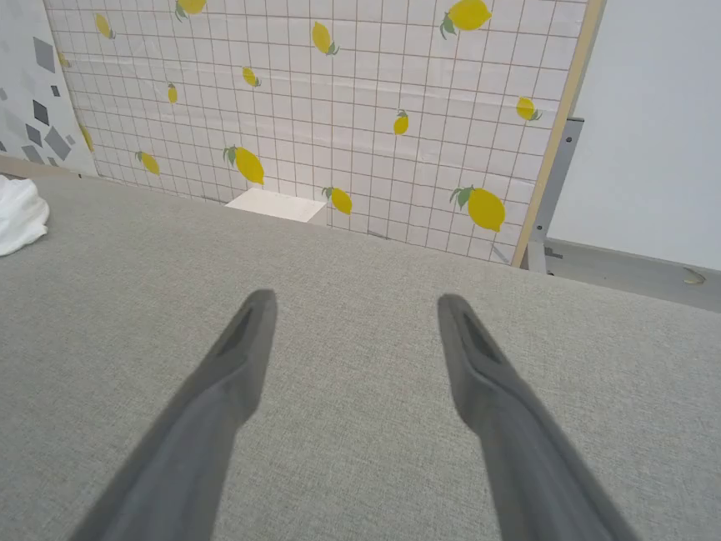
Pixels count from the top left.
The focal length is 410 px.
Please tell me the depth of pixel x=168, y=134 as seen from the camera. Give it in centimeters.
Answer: Somewhere near 107.3 cm.
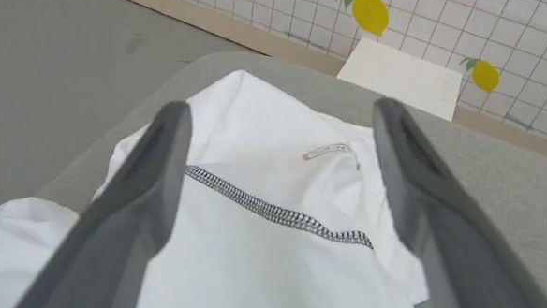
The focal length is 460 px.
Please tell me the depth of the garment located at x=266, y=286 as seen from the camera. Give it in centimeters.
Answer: Somewhere near 23.3 cm.
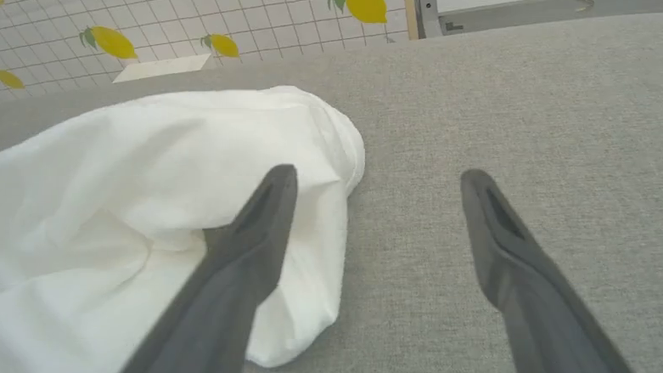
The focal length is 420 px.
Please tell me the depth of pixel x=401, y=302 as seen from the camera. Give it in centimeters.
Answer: Somewhere near 19.7 cm.
